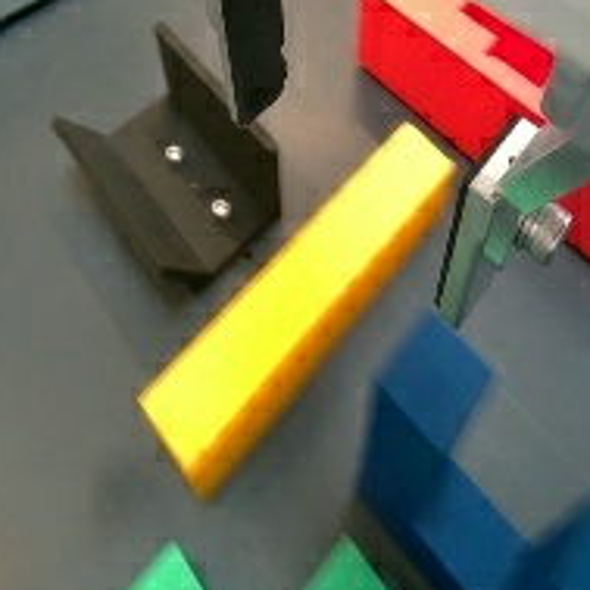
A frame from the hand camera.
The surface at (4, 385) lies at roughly 27.8 cm from the camera.
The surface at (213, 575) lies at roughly 23.3 cm from the camera.
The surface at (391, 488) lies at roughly 20.3 cm from the camera.
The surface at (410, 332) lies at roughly 17.0 cm from the camera.
